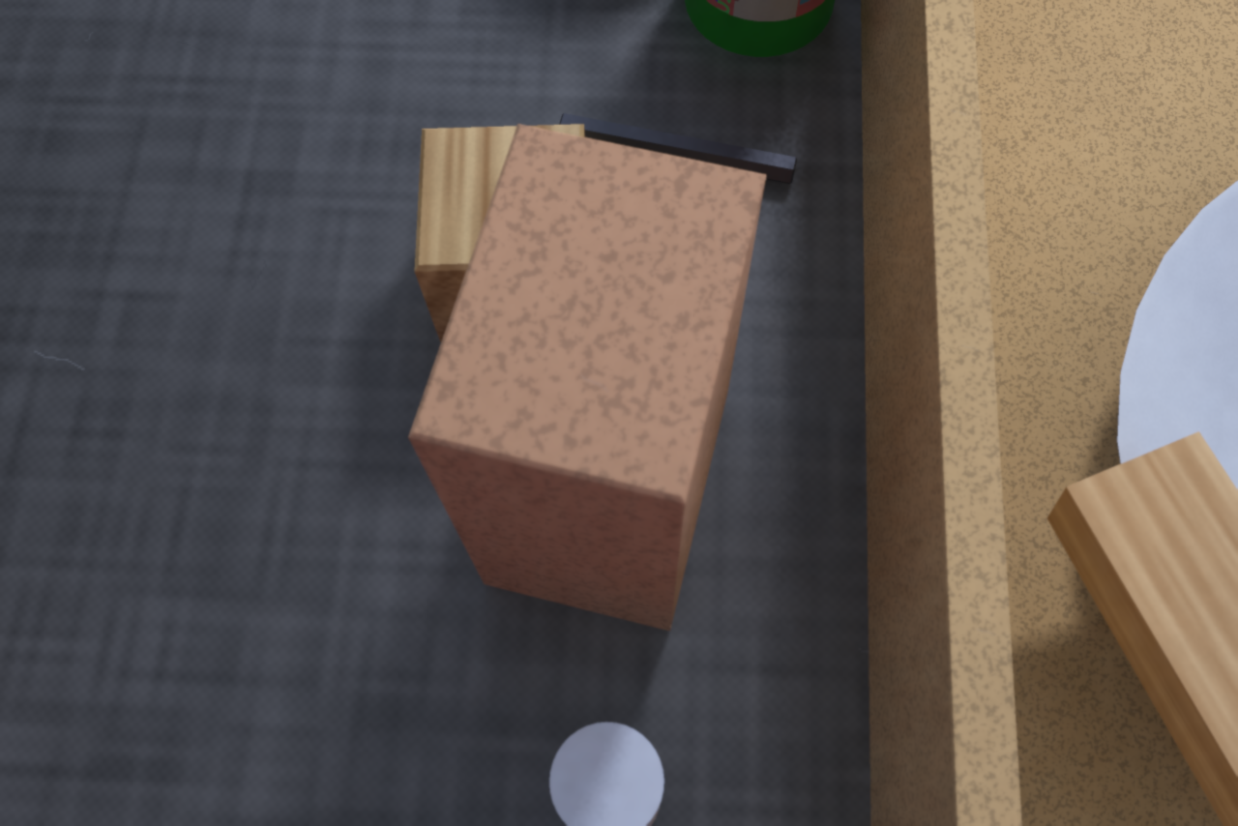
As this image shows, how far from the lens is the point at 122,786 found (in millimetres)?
262

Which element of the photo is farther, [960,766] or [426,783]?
[426,783]

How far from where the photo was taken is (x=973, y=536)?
203mm

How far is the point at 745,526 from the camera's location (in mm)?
282

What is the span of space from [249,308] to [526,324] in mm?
142

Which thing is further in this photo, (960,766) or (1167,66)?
(1167,66)

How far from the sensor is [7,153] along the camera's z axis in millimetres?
328

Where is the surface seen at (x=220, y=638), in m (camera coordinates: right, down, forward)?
(-0.095, 0.054, 0.274)

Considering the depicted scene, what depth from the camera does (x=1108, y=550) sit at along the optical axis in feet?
0.76

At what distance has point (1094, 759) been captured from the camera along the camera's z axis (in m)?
0.26

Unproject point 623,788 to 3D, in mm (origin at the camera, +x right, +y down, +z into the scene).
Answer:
(1, 75, 230)

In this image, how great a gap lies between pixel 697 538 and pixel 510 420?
0.11 metres

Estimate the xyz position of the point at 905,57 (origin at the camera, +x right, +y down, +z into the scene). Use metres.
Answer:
(0.066, -0.082, 0.267)

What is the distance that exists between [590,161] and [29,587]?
179 millimetres

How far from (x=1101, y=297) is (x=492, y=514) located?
178 millimetres

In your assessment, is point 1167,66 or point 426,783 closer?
point 426,783

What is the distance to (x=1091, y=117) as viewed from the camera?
0.32 meters

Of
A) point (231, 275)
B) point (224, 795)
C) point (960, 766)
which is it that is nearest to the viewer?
point (960, 766)

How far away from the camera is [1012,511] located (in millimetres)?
280

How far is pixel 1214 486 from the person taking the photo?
23.3cm

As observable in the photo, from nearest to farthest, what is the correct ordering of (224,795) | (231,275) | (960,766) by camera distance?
1. (960,766)
2. (224,795)
3. (231,275)

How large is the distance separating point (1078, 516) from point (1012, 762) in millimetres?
67

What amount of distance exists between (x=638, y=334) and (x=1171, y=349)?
152 millimetres
